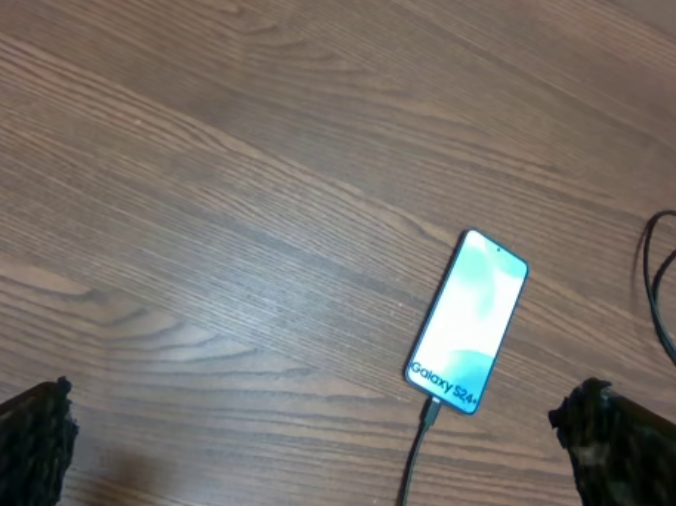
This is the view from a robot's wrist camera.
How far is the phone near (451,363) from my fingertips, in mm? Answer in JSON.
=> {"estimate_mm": 362}
